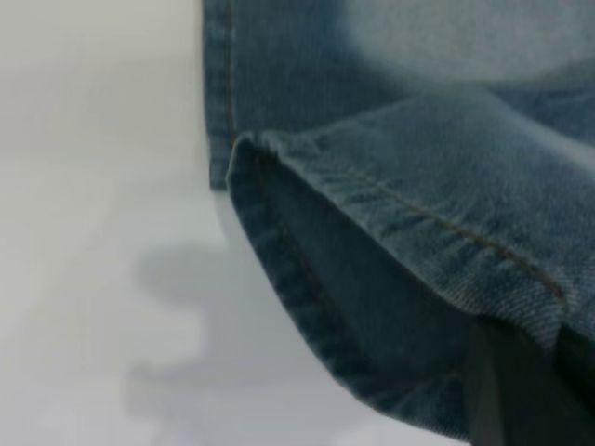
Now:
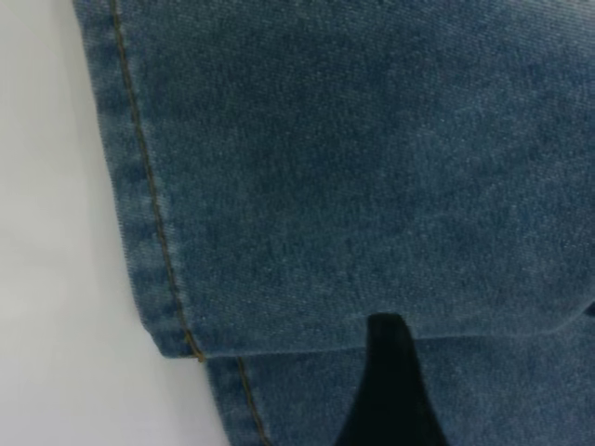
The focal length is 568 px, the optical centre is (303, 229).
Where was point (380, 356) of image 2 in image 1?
on the gripper
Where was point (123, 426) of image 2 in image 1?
[132, 100]
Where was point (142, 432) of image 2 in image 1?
[145, 108]
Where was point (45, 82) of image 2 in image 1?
out of view
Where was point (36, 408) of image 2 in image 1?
[78, 68]
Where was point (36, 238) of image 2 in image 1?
out of view
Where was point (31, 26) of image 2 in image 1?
out of view
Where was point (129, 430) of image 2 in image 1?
[136, 104]
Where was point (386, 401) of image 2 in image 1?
on the gripper
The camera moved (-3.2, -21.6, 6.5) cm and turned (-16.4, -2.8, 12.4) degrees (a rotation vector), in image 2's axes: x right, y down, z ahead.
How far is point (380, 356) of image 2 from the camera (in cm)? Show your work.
Match in image 1: it moves with the camera, so can't triangulate
Depth by eye: about 10.6 cm
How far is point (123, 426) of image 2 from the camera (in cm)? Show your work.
Match in image 1: (132, 100)
Lens distortion: small
With the camera's turn undone = (132, 100) rotated by (16.4, 2.8, -12.4) degrees = (101, -40)
Disparity in y = -40 - 426 = -466 px
Pixels from centre = -40 - 229 = -269 px
Depth = (focal length * move down - pixels from centre * move ahead) / disparity = (568 * (-21.6) - (-269) * 6.5) / (-466) = (-12268.8 - (-1748.5)) / (-466) = -10520.3 / (-466) = 22.6 cm
